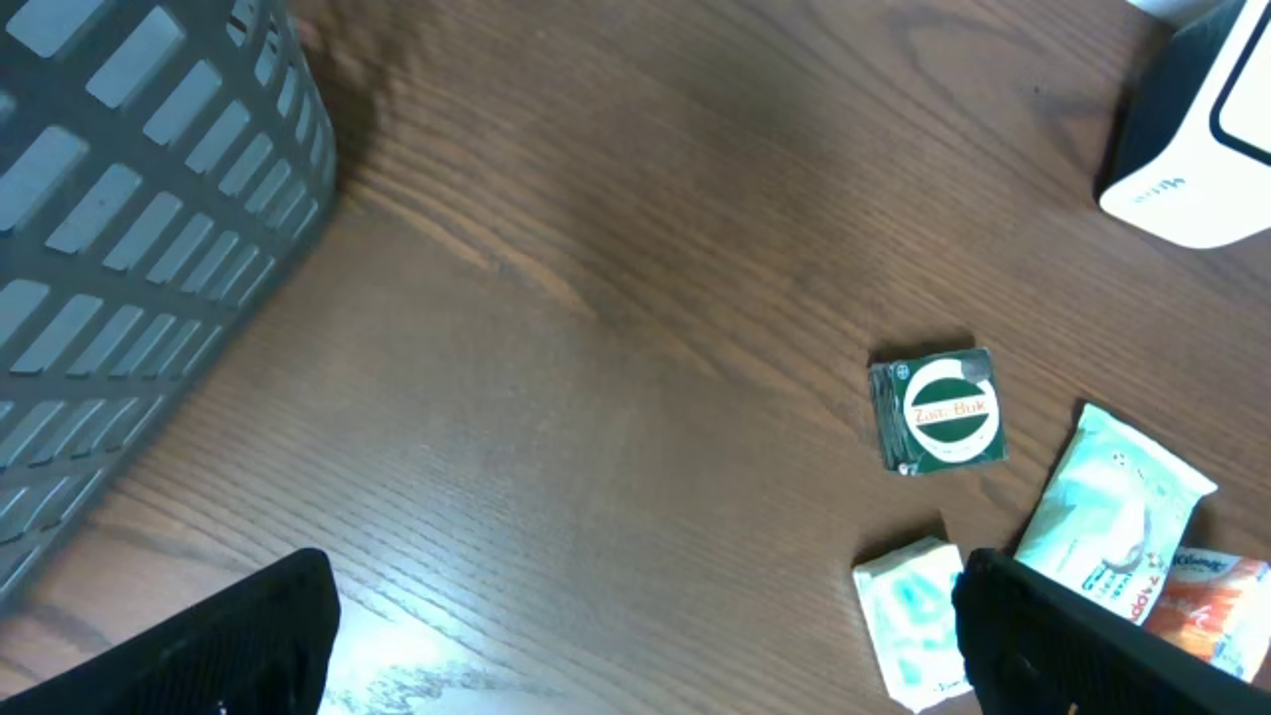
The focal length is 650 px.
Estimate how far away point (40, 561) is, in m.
0.284
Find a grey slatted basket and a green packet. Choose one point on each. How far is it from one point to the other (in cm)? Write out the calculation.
Grey slatted basket: pixel (169, 138), depth ≈ 18.2 cm
Green packet: pixel (938, 410), depth ≈ 34.4 cm
Gap across the image ≈ 30.8 cm
Depth gap = 34.4 - 18.2 = 16.2 cm
Distance = √(gap across the image² + depth gap²) = √(30.8² + 16.2²) = 34.8 cm
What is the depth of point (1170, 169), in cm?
35.2
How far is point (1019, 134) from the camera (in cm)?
40.2
